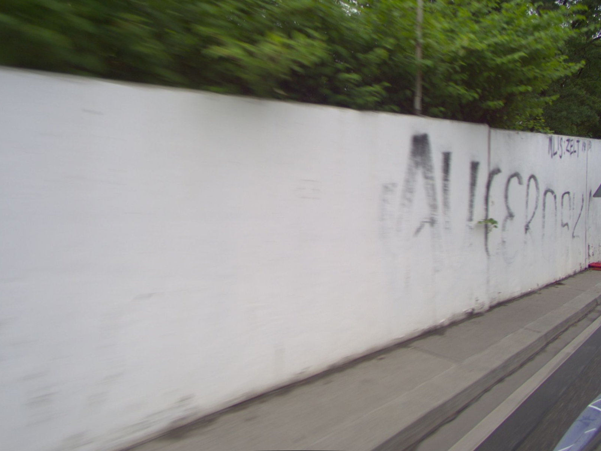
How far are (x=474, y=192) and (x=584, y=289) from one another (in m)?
4.53

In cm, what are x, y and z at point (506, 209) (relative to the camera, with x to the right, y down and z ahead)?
(351, -26, 635)

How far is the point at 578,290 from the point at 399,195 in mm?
5929

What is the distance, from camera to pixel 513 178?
6.56 m

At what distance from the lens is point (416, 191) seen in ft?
14.6

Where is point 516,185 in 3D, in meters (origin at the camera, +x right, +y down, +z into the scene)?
(3.86, -0.69, 6.66)

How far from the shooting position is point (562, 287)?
7.88 meters

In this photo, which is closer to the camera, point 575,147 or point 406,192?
point 406,192

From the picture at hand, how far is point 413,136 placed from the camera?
4.32m

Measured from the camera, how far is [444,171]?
484 centimetres

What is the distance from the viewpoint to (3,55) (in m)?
1.93

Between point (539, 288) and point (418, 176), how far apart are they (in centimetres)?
505

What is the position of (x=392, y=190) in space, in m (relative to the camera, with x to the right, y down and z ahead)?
(1.02, -0.38, 4.14)

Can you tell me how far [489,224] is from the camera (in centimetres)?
588

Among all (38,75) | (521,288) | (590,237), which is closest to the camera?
(38,75)

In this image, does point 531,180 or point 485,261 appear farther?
point 531,180

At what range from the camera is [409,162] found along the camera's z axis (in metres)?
4.30

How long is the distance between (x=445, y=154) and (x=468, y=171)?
716 mm

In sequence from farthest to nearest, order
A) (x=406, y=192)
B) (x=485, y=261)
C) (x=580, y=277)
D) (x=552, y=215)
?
(x=580, y=277) > (x=552, y=215) > (x=485, y=261) > (x=406, y=192)

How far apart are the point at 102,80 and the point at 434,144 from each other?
379 cm

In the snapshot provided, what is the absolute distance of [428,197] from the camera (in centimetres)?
461

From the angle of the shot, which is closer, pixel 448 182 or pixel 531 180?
pixel 448 182

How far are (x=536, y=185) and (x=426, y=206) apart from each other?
14.3 ft
